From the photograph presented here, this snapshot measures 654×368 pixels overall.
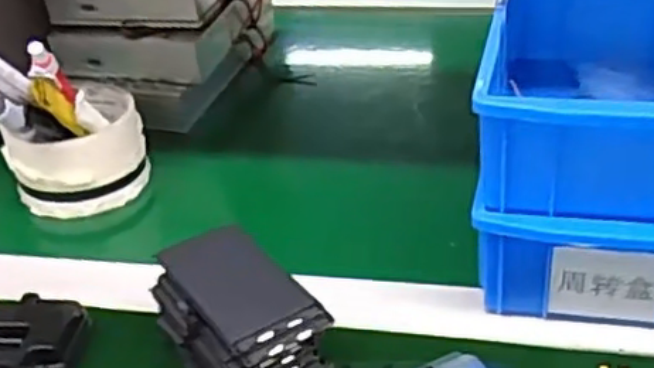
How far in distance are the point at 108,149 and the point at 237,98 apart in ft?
0.82

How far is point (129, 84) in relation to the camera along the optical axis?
0.66m

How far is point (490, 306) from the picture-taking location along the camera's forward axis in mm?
442

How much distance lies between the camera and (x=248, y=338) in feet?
1.23

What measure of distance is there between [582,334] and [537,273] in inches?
1.65

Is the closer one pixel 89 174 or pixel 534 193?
pixel 534 193

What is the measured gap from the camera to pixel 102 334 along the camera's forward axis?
46.3 cm

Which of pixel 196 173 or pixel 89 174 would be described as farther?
pixel 196 173

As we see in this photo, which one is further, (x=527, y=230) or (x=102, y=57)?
(x=102, y=57)

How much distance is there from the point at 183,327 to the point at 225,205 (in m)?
0.36

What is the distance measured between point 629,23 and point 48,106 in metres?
0.36

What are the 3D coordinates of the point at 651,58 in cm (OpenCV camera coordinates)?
(20.4, -7.9, 53.2)

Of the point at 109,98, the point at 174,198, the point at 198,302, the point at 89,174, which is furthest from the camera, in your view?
the point at 174,198

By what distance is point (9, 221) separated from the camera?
67.5 cm

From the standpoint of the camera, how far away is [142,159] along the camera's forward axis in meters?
0.59

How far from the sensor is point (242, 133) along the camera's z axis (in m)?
0.78

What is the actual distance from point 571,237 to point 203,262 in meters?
0.18

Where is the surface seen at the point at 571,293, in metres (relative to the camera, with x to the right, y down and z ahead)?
(0.123, 0.055, 0.428)

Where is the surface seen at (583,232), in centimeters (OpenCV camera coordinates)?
(12.1, 2.3, 40.0)

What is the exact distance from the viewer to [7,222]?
676 mm

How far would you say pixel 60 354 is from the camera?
43.7cm

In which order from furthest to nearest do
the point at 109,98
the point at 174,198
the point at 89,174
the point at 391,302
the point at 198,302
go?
the point at 174,198
the point at 109,98
the point at 89,174
the point at 391,302
the point at 198,302

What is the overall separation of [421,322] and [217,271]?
0.11m
